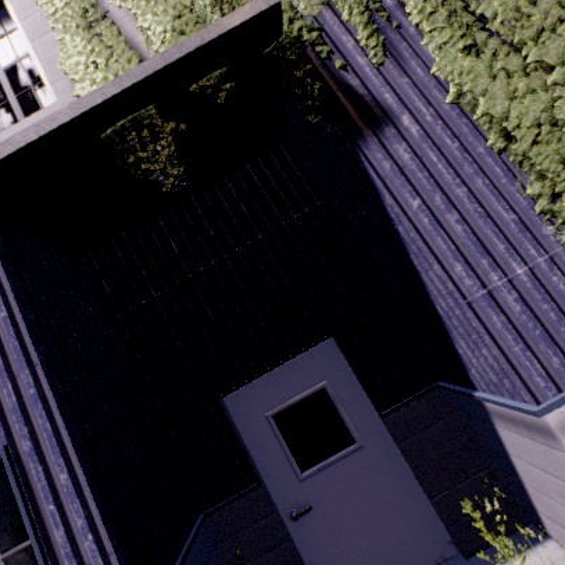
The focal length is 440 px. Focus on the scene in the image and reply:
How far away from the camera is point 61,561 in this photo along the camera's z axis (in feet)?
10.4

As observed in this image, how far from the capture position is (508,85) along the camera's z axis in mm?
3426

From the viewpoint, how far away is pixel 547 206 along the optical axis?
344cm

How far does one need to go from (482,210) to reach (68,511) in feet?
12.2

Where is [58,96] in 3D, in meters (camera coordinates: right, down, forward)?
(-2.02, -1.68, 3.63)

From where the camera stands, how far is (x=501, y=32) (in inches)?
140

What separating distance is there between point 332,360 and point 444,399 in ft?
4.05

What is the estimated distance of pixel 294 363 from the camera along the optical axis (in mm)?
5477

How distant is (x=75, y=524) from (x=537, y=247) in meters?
3.84

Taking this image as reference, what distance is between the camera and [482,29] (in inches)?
141

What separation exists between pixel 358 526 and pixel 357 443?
839mm

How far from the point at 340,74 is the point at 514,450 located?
352 centimetres

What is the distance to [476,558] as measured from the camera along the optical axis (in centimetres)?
502

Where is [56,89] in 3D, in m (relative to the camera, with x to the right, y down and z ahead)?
(-2.05, -1.75, 3.63)

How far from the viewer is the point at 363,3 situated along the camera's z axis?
3656 millimetres

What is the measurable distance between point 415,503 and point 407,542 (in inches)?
15.5

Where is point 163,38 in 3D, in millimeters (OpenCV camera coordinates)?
(-1033, -2115, 3539)

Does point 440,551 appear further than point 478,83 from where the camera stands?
Yes

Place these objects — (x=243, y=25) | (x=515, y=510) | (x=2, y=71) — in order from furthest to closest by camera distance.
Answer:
(x=515, y=510)
(x=2, y=71)
(x=243, y=25)

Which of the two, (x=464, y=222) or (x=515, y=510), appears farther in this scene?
(x=515, y=510)

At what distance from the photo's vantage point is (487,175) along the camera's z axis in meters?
3.51

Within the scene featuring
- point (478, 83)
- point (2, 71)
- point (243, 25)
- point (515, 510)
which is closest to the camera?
point (243, 25)
